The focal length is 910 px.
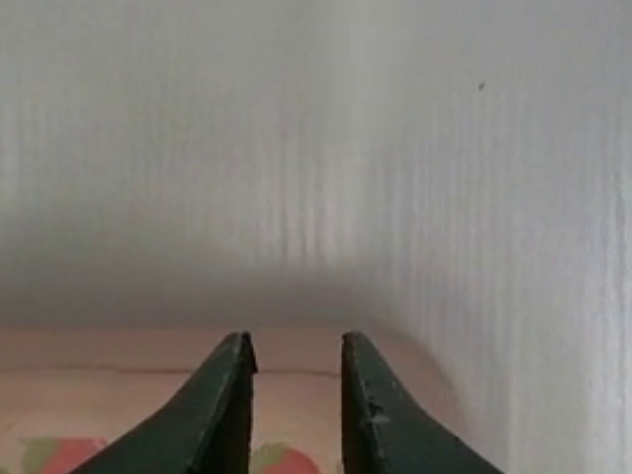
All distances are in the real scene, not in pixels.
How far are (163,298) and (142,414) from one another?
2.11 inches

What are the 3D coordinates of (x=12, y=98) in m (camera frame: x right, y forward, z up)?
(-0.082, 0.243, 0.037)

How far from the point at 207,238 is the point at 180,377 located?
0.180 ft

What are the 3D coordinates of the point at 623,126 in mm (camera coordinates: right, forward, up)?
(75, 222, 27)

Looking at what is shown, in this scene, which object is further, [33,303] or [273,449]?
[33,303]

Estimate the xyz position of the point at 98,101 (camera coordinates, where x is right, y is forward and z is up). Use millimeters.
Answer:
(-58, 240, 36)

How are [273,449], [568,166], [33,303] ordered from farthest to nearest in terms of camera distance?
[33,303], [568,166], [273,449]

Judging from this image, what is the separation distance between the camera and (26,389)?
202 millimetres

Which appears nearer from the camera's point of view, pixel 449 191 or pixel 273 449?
pixel 273 449

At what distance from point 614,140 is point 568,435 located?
7.9 centimetres

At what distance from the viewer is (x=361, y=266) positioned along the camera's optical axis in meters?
0.24

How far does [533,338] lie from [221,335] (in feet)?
0.26

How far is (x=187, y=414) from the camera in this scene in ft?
0.35

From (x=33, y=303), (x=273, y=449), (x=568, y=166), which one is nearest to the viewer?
(x=273, y=449)

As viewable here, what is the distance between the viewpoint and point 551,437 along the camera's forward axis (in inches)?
9.56

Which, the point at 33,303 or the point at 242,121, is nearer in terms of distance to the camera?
the point at 242,121

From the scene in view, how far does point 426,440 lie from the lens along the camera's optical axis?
9.9 cm

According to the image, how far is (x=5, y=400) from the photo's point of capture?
20.4 cm

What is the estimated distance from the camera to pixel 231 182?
24.0 cm

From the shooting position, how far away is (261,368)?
0.22 meters

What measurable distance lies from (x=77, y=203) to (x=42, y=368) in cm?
5.8

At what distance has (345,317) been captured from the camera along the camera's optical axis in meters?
0.24
